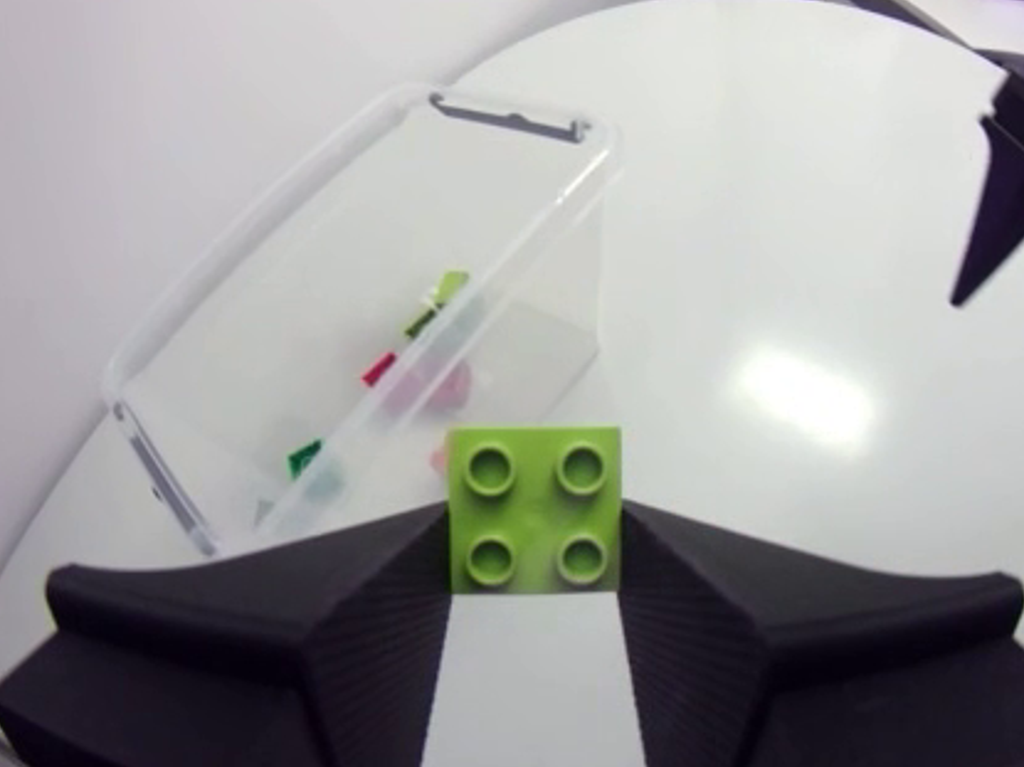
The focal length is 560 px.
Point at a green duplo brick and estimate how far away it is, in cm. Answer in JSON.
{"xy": [534, 477], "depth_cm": 9.9}
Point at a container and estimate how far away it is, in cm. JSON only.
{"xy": [373, 321], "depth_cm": 40.6}
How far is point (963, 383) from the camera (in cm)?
32.6
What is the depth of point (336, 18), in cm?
52.9
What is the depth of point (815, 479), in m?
0.32
